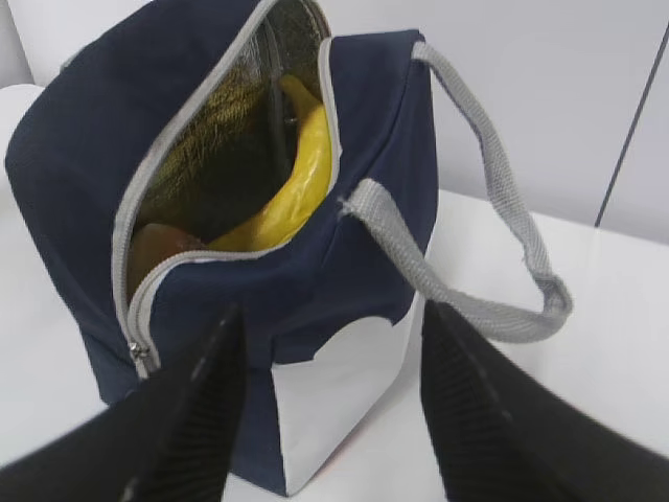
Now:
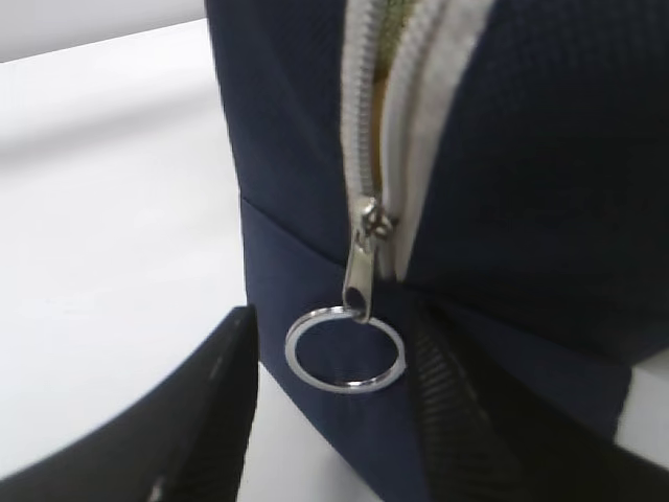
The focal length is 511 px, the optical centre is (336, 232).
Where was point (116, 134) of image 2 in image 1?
out of view
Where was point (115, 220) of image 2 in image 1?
out of view
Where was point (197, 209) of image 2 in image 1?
[34, 305]
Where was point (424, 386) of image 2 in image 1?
on the gripper
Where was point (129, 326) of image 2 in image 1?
[9, 412]
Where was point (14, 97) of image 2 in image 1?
out of view
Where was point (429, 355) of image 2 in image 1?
on the gripper
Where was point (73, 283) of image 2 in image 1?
out of view
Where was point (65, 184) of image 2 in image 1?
out of view
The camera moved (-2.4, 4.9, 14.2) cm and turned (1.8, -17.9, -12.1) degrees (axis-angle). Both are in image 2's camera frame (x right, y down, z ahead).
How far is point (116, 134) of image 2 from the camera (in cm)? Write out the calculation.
In image 1: out of view, so can't triangulate
Depth by eye ~ 42.0 cm
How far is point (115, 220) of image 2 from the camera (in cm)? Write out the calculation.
In image 1: out of view, so can't triangulate
Depth by eye ~ 31.9 cm
